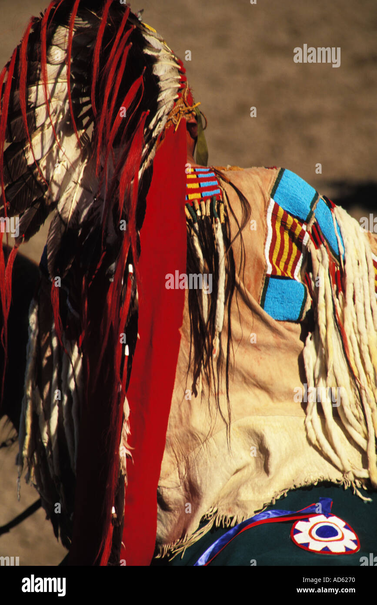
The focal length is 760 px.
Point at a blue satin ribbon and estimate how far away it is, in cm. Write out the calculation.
Position in the image: (264, 519)
Edges: (194, 563), (329, 498)
Span in the image = sqrt((329 - 194)^2 + (563 - 498)^2) = 150 px
Real span: about 26.0 cm
Depth = focal length * real span / span in the image = 760 * 26.0 / 150 = 131.7 cm
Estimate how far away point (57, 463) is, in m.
1.413
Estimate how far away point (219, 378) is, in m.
1.366
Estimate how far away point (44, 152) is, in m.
1.279
